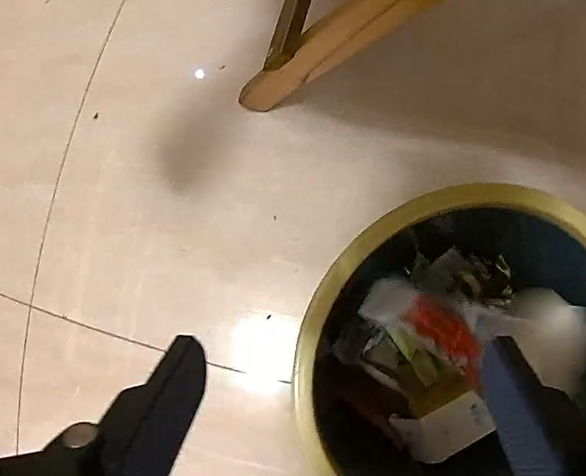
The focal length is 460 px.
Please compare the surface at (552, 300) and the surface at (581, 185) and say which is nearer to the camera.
surface at (552, 300)
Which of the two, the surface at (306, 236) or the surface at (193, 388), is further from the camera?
surface at (306, 236)
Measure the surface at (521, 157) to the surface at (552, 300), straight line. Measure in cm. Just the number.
22.5
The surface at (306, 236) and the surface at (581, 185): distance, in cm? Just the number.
33.9
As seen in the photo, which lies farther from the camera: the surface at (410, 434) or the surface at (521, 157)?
surface at (521, 157)
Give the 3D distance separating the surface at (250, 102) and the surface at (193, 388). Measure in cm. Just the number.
44.3
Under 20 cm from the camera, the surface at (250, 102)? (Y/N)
N
